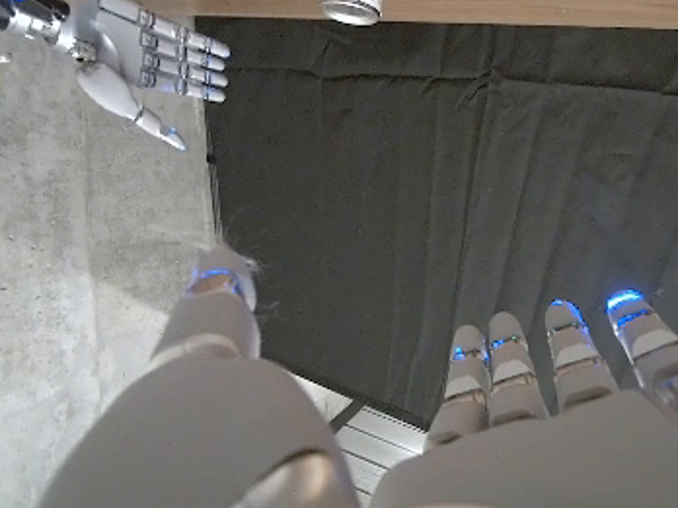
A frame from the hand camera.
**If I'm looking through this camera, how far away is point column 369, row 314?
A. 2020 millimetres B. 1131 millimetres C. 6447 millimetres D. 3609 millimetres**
B

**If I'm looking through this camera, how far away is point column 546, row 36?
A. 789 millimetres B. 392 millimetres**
A

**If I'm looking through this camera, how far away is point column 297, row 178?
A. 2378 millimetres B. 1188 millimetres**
B

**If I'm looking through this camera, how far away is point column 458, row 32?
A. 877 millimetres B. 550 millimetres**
A

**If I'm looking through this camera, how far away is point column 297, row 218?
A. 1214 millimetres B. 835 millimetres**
A

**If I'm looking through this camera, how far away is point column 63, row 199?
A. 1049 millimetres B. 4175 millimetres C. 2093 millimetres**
A

